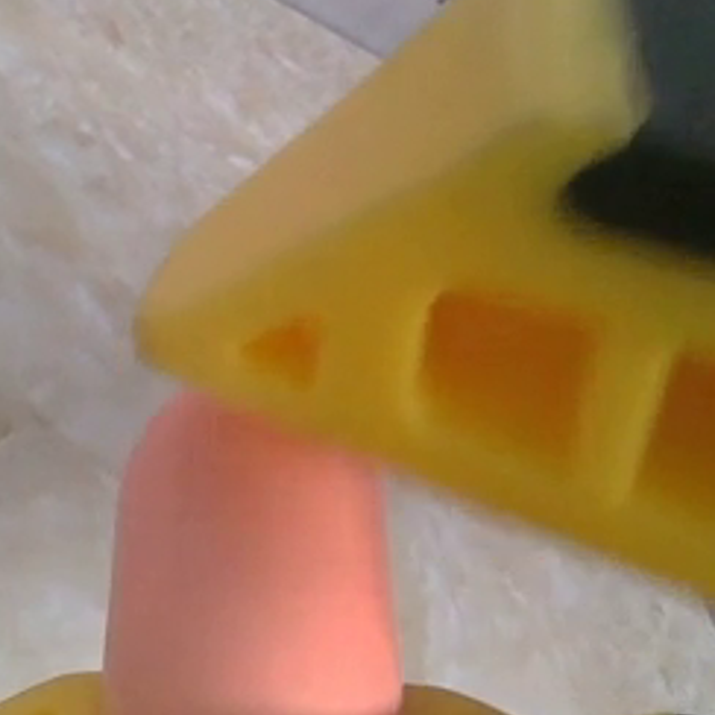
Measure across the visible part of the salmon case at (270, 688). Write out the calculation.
Actual span ≈ 2.0 cm
Opposite edges: (104, 688), (402, 688)
Span in the image = 402 - 104 = 298 px
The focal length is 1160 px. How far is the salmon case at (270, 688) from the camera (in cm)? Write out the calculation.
Distance from the camera = focal length * actual span / span in the image = 1160 * 2.0 / 298 = 7.8 cm
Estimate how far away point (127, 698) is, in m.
0.073
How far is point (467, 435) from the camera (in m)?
0.065
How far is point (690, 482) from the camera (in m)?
0.061
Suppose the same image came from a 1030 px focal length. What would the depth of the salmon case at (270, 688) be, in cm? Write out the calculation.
Distance from the camera = focal length * actual span / span in the image = 1030 * 2.0 / 298 = 6.9 cm
